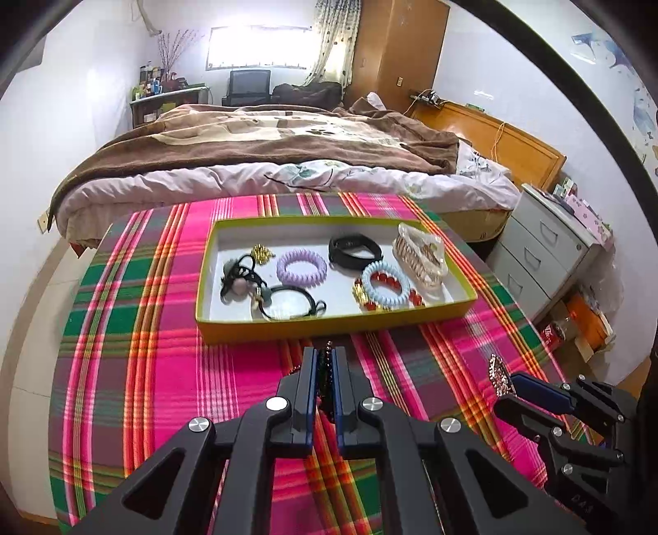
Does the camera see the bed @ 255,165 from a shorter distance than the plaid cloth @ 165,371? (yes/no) No
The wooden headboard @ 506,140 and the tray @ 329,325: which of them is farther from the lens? wooden headboard
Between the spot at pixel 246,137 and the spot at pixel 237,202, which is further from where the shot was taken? spot at pixel 246,137
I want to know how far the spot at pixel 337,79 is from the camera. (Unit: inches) 78.9
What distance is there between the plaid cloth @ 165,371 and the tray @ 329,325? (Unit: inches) 5.8
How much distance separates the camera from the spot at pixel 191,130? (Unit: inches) 28.6
